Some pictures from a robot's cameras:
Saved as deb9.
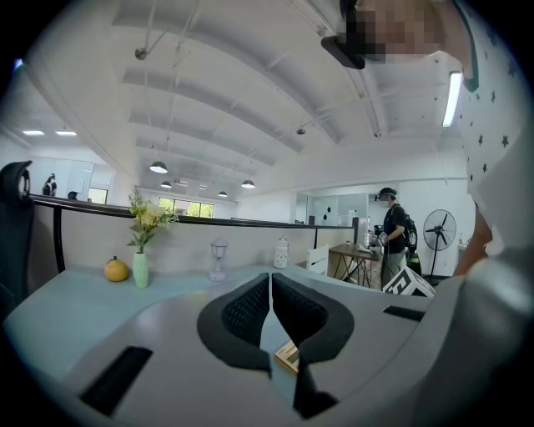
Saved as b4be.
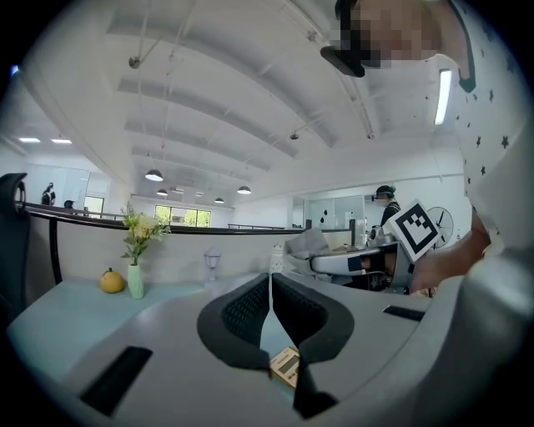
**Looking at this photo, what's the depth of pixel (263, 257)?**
0.81 metres

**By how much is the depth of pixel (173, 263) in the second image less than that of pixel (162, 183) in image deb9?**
3.79 metres

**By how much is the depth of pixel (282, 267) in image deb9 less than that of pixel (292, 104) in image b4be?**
1.47 metres

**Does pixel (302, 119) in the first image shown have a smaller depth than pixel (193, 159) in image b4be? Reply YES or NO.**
YES

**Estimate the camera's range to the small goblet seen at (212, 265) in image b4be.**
0.48 metres

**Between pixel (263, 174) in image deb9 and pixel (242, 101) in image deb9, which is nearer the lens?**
Pixel (242, 101) in image deb9

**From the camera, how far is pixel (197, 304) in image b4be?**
0.36 metres

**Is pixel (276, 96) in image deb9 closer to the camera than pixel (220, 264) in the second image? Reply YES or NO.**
NO

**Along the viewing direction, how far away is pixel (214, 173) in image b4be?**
4.91 metres

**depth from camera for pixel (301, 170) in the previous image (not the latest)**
4.31 metres

